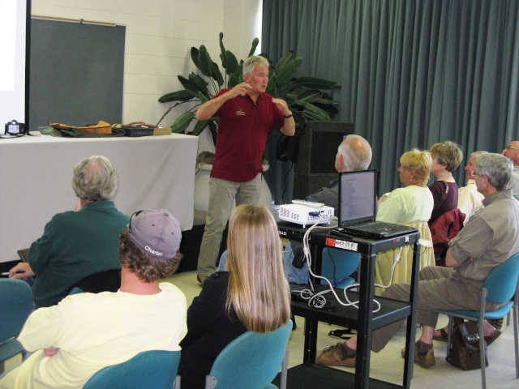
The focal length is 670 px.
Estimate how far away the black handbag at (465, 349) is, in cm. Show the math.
Edges: (463, 321), (463, 370)
Actual size: about 27.1 cm
Size in the image = 370 - 321 = 49 px
Distance from the camera = focal length * actual size / size in the image = 670 * 27.1 / 49 = 370.6 cm
